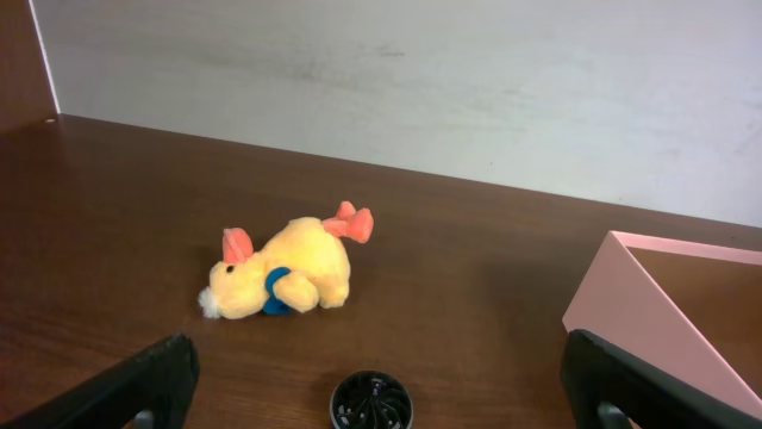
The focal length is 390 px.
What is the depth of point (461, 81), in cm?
54.6
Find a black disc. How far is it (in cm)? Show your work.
Pixel: (372, 404)
Opposite edges: (331, 399), (410, 399)
Span in pixels = 410 - 331 = 79 px
True span ≈ 5.0 cm
Distance from the camera = focal length · true span / span in pixels = 390 · 5.0 / 79 = 24.7 cm
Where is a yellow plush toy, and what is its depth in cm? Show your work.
Pixel: (283, 278)
Opposite edges: (279, 233), (297, 310)
Span in pixels = √((297 - 279)² + (310 - 233)²) = 79 px
True span ≈ 6.6 cm
Distance from the camera = focal length · true span / span in pixels = 390 · 6.6 / 79 = 32.6 cm
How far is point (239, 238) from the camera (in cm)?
32.6
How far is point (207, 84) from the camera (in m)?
0.577
